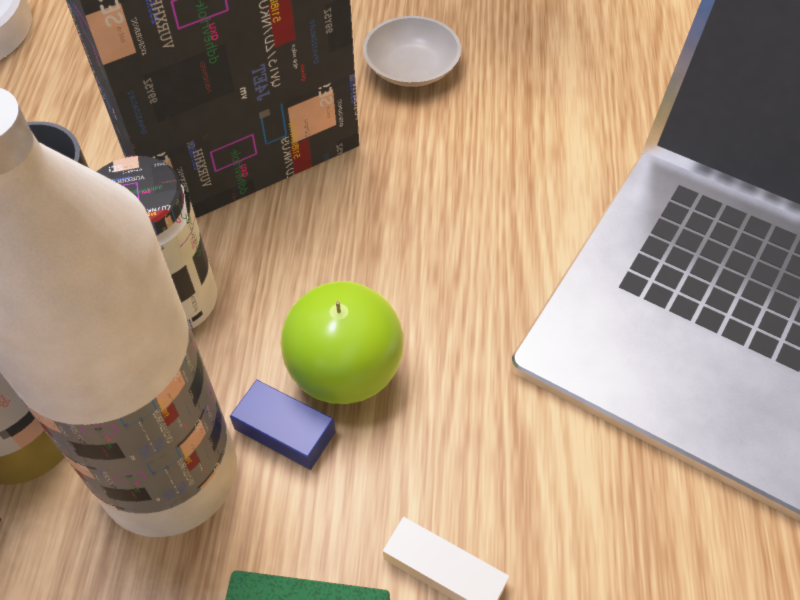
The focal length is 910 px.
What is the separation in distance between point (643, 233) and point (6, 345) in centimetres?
45.7

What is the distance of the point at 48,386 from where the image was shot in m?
0.39

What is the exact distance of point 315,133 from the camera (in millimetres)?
693

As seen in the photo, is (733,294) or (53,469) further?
(733,294)

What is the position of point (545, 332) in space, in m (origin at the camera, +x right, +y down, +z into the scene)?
(0.099, 0.022, 0.619)

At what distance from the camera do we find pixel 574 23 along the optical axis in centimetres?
81.5

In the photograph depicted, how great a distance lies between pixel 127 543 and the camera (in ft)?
1.81

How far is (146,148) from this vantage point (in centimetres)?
61.4

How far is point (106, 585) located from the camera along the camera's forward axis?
53.7cm

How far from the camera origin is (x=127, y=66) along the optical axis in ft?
1.83

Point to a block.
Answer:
(443, 564)

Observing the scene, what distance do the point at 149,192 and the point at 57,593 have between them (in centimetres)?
24.4

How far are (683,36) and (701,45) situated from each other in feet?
0.55

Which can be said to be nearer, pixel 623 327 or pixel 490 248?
pixel 623 327

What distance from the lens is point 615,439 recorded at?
0.59m

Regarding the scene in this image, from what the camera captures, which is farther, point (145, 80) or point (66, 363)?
point (145, 80)

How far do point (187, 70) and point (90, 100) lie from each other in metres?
0.22

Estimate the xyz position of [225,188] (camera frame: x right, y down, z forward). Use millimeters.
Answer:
(-132, -84, 684)
